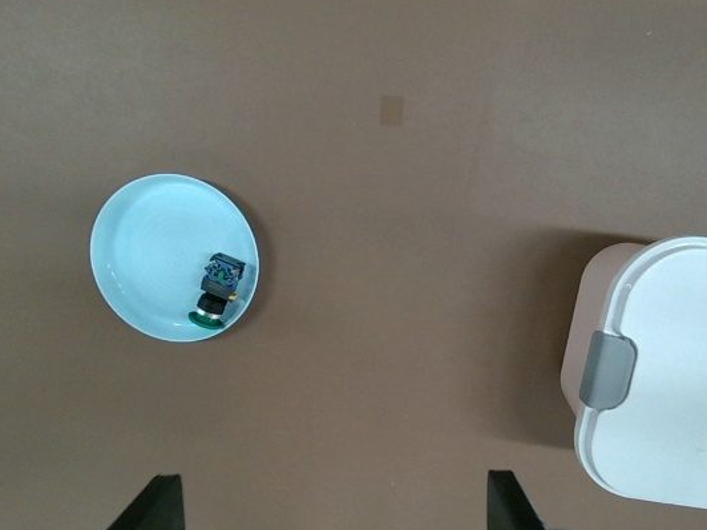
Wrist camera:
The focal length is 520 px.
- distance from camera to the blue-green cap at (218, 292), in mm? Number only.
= 544
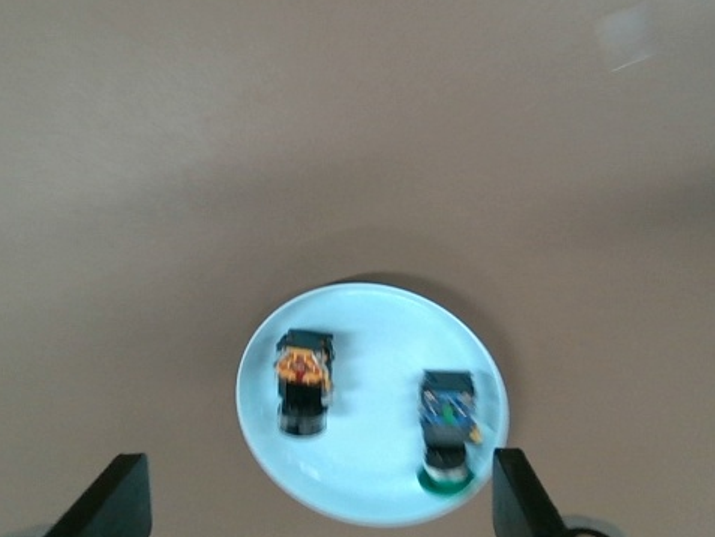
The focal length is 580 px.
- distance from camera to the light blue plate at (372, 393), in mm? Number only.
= 421
